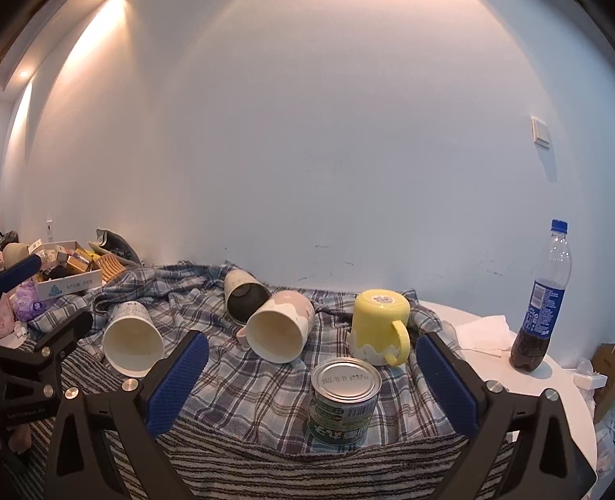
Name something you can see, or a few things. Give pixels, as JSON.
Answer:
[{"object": "cola bottle", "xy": [541, 301]}, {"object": "white table", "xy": [552, 379]}, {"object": "striped towel", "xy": [296, 474]}]

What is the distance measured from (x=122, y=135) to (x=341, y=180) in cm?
78.3

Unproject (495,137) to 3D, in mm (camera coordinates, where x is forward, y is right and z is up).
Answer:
(495, 533, 330)

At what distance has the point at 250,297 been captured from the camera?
0.455m

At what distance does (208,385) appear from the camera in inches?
10.15

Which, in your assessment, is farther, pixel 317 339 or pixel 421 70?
pixel 421 70

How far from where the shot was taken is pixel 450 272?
58.3cm

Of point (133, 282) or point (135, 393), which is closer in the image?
point (135, 393)

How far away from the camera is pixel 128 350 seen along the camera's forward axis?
0.257 metres

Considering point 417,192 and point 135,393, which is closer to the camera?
point 135,393

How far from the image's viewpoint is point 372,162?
1.844 feet

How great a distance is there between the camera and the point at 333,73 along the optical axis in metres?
0.526

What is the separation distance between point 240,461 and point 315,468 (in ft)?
0.195

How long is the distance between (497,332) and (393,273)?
0.306 meters

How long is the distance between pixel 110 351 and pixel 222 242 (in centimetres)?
45.0

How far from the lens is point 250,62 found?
540 mm

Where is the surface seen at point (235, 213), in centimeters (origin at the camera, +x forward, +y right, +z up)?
(62.7, -18.9, 9.8)

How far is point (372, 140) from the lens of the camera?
0.552m
